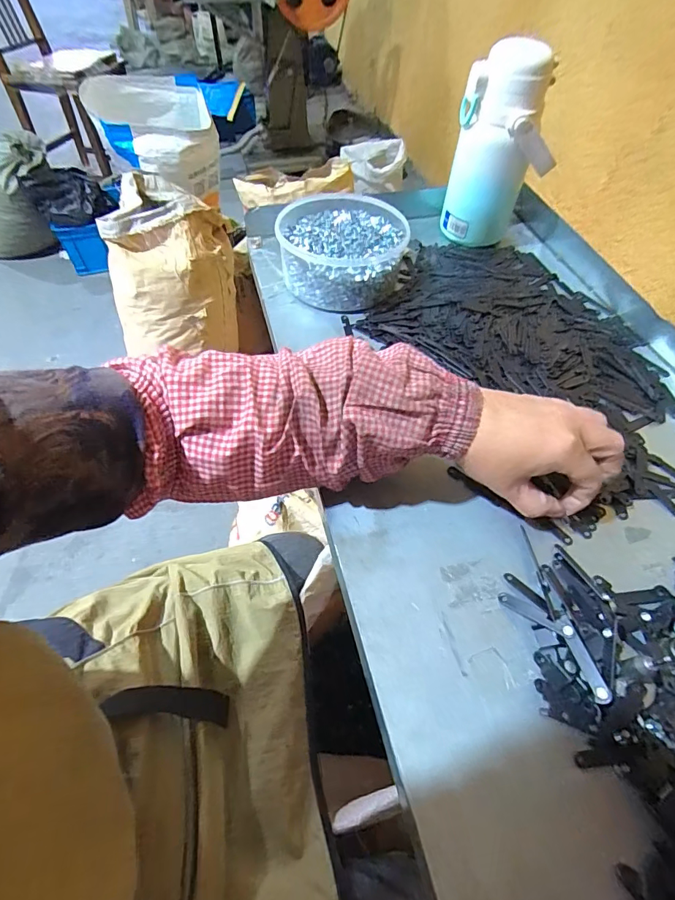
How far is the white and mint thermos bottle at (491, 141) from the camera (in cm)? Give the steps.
Endpoints: (524, 37), (487, 247)
True size ≈ 25.9 cm
Size in pixels = √((524 − 487)² + (247 − 37)²) = 213 px
Focal length ≈ 440 px
Distance from the camera = focal length × true size / size in pixels = 440 × 25.9 / 213 = 53.5 cm
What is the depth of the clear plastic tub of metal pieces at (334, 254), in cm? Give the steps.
Endpoints: (276, 240), (410, 240)
True size ≈ 16.2 cm
Size in pixels = 410 − 276 = 134 px
Distance from the camera = focal length × true size / size in pixels = 440 × 16.2 / 134 = 53.2 cm
